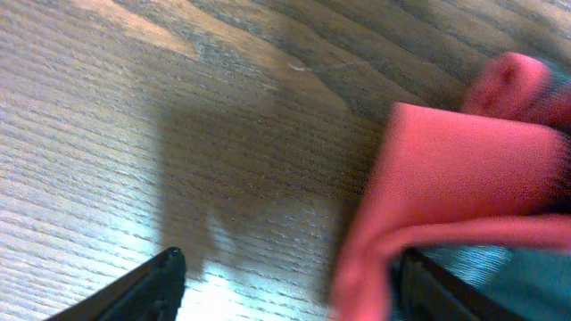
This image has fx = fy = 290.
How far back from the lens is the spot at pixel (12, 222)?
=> Approx. 10.6 cm.
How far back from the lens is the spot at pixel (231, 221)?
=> Approx. 11.4 cm.
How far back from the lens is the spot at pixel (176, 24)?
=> Approx. 10.5 cm.
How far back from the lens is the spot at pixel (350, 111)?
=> Approx. 11.4 cm.
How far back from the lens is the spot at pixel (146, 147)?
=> Approx. 10.8 cm.
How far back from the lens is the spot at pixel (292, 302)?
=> Approx. 12.0 cm.
